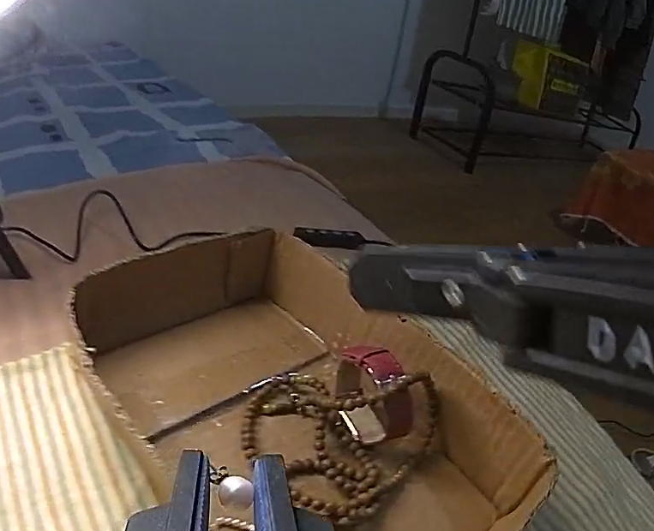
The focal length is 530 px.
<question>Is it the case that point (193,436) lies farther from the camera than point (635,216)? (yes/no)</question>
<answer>No.</answer>
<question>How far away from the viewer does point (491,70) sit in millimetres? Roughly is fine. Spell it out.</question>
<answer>One thousand eight hundred fifty millimetres.</answer>
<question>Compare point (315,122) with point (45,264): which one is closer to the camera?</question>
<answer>Point (45,264).</answer>
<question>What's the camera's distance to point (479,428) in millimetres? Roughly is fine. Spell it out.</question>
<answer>Two hundred ninety-three millimetres.</answer>
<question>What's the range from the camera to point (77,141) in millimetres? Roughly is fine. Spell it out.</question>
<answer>Six hundred fifty-eight millimetres.</answer>
